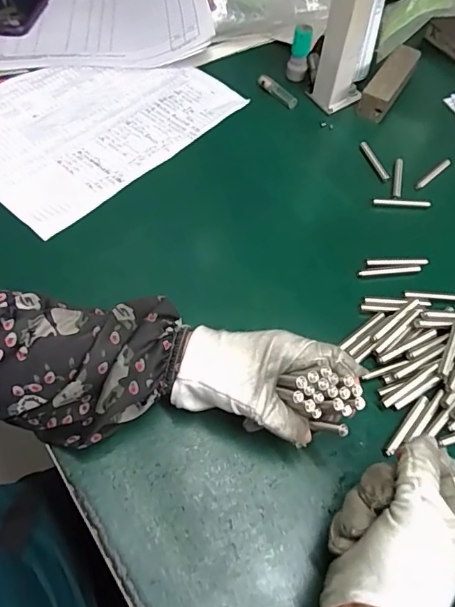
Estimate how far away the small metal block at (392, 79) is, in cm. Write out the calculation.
Opposite edges: (412, 47), (364, 117)
Real size ≈ 10.3 cm
Size in pixels = √((412 - 364)² + (117 - 47)²) = 85 px
Focal length ≈ 490 px
Distance = focal length · real size / size in pixels = 490 · 10.3 / 85 = 59.4 cm
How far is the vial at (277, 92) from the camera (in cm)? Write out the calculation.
Opposite edges: (258, 77), (296, 105)
Real size ≈ 5.6 cm
Size in pixels = √((296 - 258)² + (105 - 77)²) = 47 px
Distance = focal length · real size / size in pixels = 490 · 5.6 / 47 = 58.4 cm
